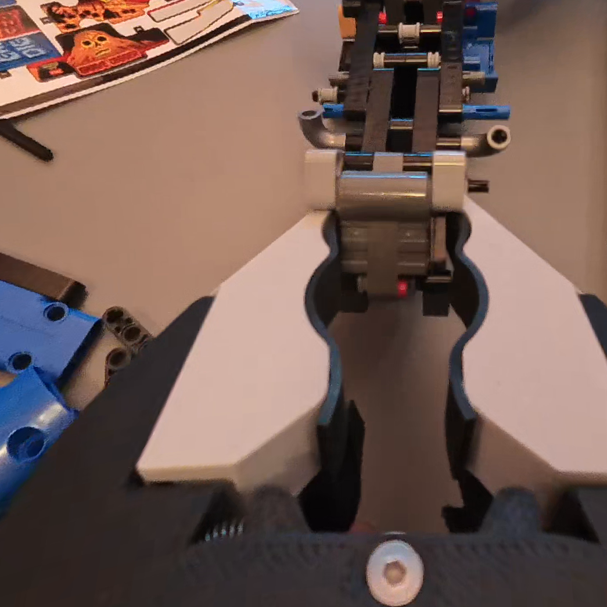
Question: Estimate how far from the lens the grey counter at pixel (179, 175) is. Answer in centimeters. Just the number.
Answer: 19.6

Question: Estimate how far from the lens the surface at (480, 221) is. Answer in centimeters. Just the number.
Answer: 10.9

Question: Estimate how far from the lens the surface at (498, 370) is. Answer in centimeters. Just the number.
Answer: 7.4

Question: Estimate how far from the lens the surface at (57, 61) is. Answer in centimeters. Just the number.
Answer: 20.7

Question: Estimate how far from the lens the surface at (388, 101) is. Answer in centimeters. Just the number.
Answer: 14.2

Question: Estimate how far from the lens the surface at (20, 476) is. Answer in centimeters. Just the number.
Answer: 15.2

